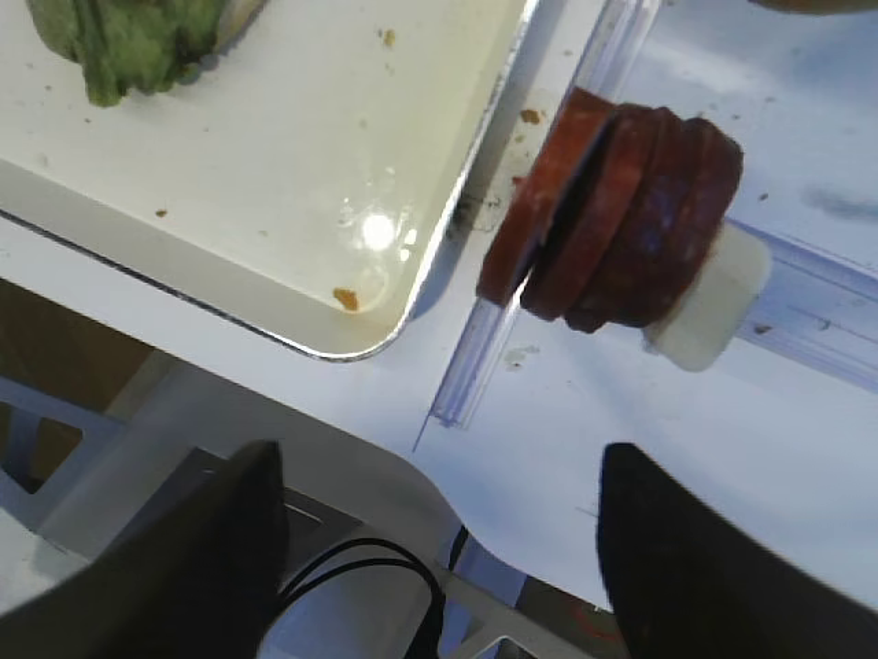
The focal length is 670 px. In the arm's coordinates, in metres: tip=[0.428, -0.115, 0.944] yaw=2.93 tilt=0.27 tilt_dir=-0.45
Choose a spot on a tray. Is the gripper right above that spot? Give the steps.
Tray: pixel (276, 191)
Spot straight below the gripper: (531, 294)
Error right in the image ~ -0.094 m
Error up in the image ~ 0.033 m
Image right, in the arm's axes = (cos(yaw), sin(yaw)) = (cos(2.93), sin(2.93)) = (-0.978, 0.210)
Image up, in the arm's axes = (-sin(yaw), cos(yaw)) = (-0.210, -0.978)
Move = error right * image right + error up * image up = -0.094 * (-0.978, 0.210) + 0.033 * (-0.210, -0.978) = (0.085, -0.052) m
Goal = tip + move = (0.428, -0.115) + (0.085, -0.052) = (0.513, -0.167) m
Distance to move = sqrt(0.085**2 + (-0.052)**2) = 0.100 m
Lined up (within 0.02 m)? 0.100 >= 0.02, so no
